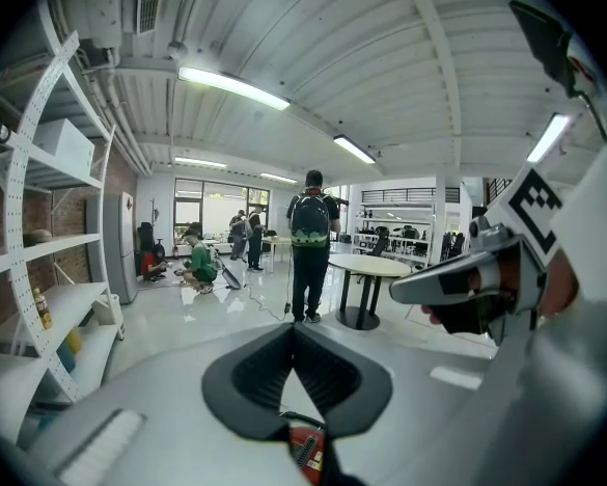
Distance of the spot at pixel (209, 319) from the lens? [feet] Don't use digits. five feet
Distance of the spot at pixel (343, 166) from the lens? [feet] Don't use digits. thirteen feet
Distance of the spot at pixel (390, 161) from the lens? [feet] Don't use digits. eleven feet
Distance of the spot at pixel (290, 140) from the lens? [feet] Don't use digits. nine feet
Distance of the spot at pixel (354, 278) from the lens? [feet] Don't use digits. eleven feet
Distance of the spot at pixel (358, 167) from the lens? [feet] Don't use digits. thirteen feet
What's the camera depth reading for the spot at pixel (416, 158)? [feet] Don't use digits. nine feet
